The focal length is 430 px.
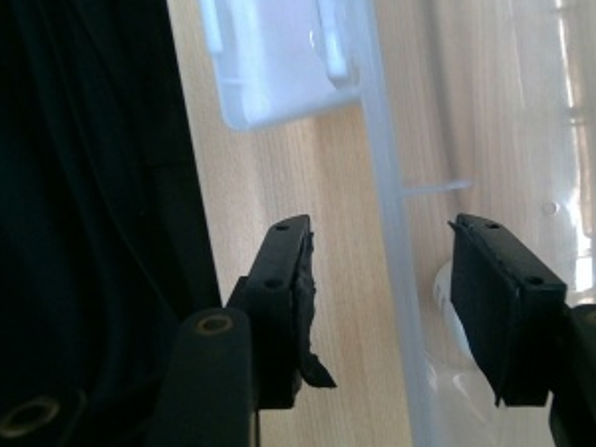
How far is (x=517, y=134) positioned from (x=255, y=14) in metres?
0.123

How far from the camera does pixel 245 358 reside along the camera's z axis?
0.062m

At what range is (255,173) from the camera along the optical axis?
0.668ft

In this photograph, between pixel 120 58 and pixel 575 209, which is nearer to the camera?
pixel 575 209

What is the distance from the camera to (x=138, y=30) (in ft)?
0.738

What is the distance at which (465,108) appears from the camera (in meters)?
0.184

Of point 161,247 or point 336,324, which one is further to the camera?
point 161,247

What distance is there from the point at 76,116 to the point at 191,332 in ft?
0.601

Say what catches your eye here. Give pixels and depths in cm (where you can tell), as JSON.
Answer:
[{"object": "thin clear wall", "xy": [384, 179]}, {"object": "latch", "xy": [275, 48], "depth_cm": 12.8}]

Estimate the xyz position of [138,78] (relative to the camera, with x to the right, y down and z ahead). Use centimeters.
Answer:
(-7.9, -7.3, 22.4)

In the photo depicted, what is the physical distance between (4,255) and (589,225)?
0.854 feet

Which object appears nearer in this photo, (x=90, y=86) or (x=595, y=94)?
(x=595, y=94)

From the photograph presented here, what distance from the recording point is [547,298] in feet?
0.217

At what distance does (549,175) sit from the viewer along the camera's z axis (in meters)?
0.181

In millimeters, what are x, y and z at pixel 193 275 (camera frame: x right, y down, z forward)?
(-56, 28, 246)

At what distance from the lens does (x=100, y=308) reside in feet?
0.758

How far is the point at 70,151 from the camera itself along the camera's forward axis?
8.40 inches

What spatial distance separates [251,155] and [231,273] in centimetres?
5.6
